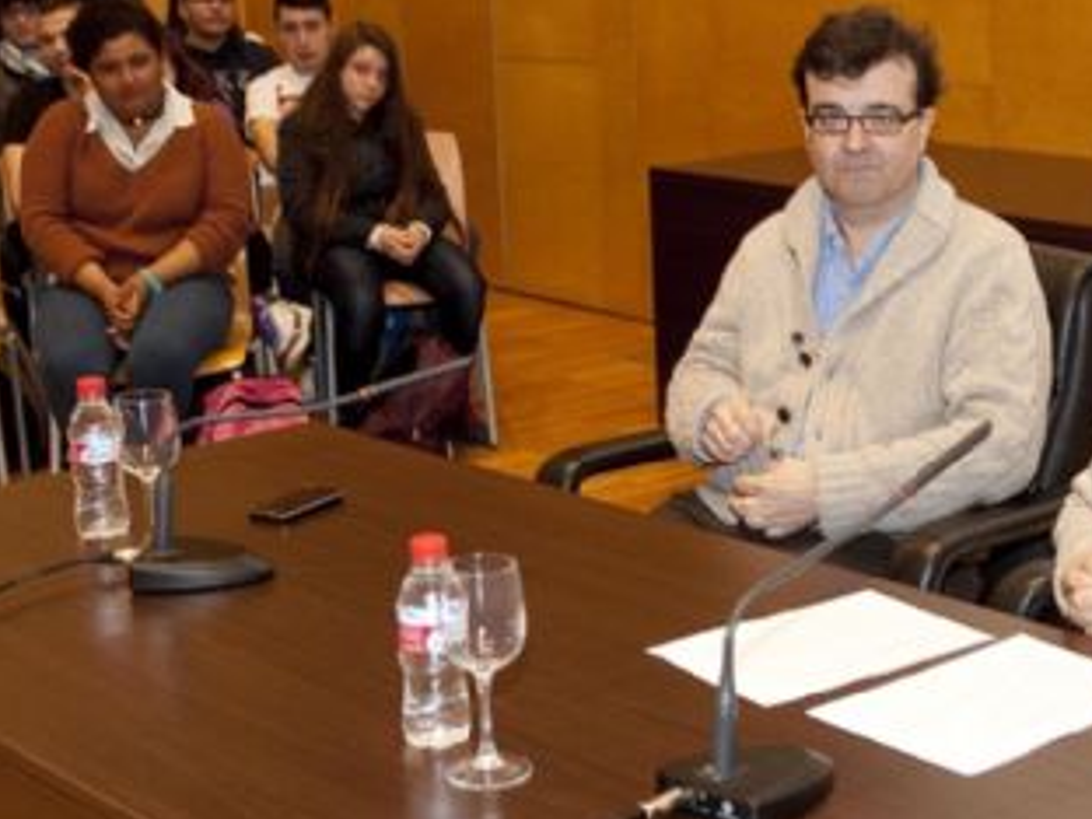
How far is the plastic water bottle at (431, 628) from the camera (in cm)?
210.0
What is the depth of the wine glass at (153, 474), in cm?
270.7
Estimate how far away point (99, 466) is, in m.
2.797
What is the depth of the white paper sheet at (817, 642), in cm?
229.9
